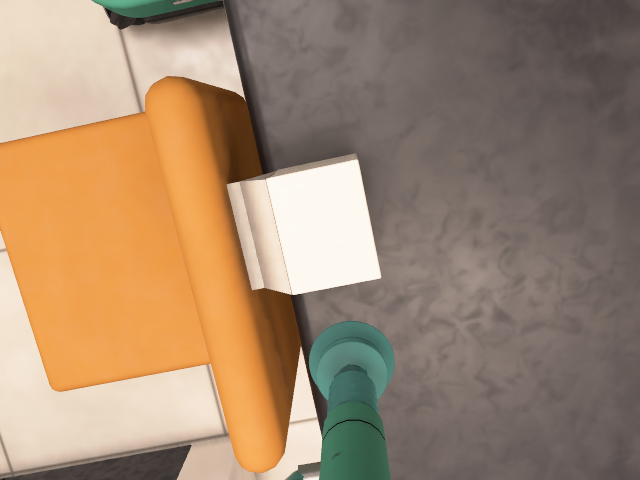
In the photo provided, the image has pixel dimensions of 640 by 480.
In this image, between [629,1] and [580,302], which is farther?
[580,302]

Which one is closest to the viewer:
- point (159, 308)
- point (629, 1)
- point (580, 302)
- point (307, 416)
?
point (629, 1)

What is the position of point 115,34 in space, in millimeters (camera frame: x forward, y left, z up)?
(1367, 475, 478)

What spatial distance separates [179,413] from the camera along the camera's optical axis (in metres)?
1.55

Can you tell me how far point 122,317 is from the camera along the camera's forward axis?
996 mm

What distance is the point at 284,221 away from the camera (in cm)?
57.3

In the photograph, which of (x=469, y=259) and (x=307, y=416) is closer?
(x=469, y=259)

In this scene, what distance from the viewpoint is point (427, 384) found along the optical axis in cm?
70.8

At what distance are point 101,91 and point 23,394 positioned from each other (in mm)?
821

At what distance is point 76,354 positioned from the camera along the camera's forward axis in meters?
1.01

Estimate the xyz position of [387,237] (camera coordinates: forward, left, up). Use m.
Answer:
(0.673, -0.077, 0.003)

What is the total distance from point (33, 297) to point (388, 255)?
0.65 metres

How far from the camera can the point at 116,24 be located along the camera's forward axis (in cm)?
129.6

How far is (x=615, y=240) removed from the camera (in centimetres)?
66.8

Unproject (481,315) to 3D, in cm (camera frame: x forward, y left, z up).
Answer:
(68.9, -18.9, -8.8)

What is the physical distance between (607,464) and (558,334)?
0.18 metres

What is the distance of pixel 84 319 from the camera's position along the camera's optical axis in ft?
3.28

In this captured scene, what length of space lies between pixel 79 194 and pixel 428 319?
0.61m

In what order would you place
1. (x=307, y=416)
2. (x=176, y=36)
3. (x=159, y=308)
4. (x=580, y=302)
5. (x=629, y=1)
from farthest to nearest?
(x=307, y=416) → (x=176, y=36) → (x=159, y=308) → (x=580, y=302) → (x=629, y=1)

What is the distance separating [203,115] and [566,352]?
49.4 centimetres

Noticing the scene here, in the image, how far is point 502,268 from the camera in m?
0.68

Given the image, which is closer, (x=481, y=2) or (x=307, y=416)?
(x=481, y=2)

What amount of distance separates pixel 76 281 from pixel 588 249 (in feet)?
2.57
